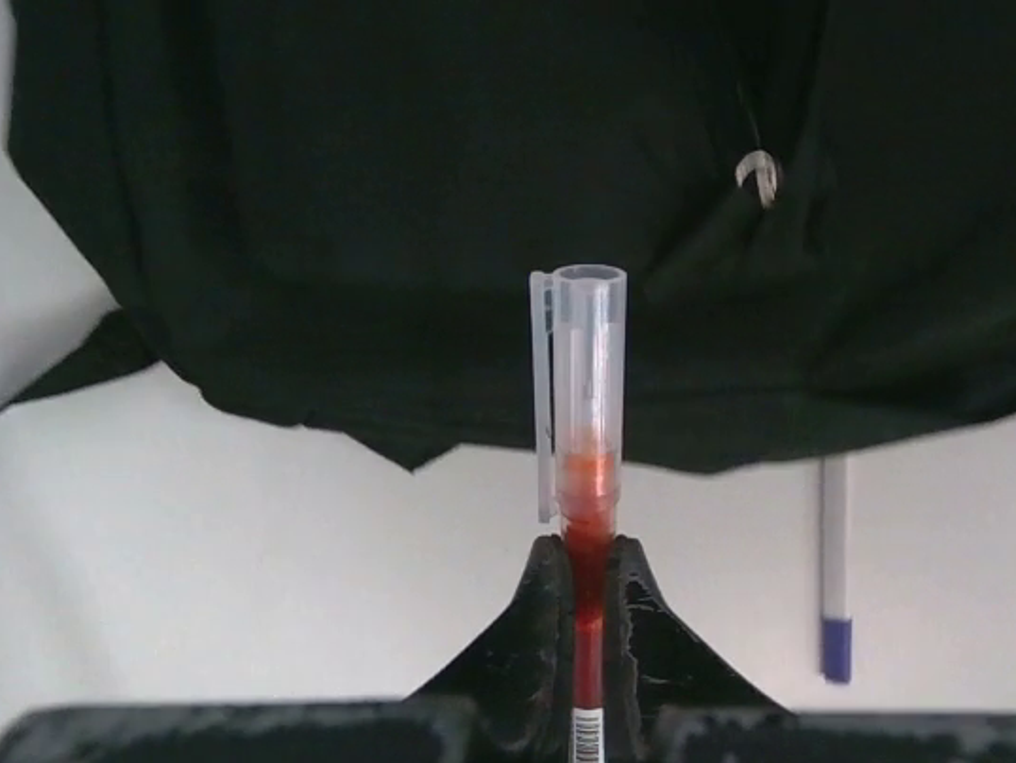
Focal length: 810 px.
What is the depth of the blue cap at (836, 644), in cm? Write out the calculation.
Real span ≈ 2.9 cm
Endpoints: (836, 620), (836, 682)
Apparent span = 682 − 620 = 62 px
Depth = focal length × real span ÷ apparent span = 810 × 2.9 ÷ 62 = 37.9 cm
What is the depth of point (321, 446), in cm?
32.7
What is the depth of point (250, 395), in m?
0.25
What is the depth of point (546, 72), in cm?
22.6
